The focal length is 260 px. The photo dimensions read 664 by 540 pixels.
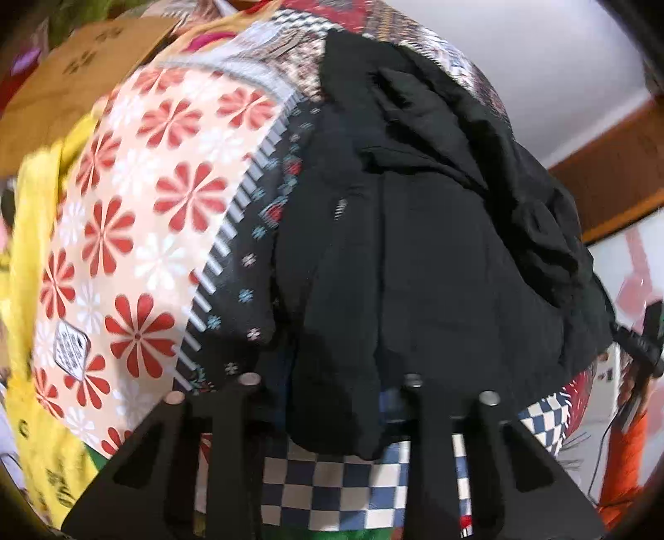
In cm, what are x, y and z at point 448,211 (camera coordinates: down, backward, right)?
(-4.4, -17.9, 8.9)

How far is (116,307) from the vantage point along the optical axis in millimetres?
90

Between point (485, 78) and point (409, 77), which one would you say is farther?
point (485, 78)

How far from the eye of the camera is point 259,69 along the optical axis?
0.168 metres

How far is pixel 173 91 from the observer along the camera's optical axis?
4.72 inches

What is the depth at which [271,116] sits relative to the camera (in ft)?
0.515

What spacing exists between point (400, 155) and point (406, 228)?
0.224ft

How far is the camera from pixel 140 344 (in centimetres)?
9.3

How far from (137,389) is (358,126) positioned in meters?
0.229

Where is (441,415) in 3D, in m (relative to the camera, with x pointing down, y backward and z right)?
(0.043, -0.061, 0.032)

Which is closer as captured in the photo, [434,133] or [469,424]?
[469,424]

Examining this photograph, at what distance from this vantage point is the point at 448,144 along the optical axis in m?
0.205

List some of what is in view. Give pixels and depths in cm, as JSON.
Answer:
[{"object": "black jacket", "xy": [436, 249], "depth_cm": 16.4}, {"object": "bed quilt", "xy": [158, 208], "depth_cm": 10.8}]

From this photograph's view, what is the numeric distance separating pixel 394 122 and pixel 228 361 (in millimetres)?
215

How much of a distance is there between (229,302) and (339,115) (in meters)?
0.165

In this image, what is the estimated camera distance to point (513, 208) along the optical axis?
19.9cm

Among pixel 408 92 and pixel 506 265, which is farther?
pixel 408 92

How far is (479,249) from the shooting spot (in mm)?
175
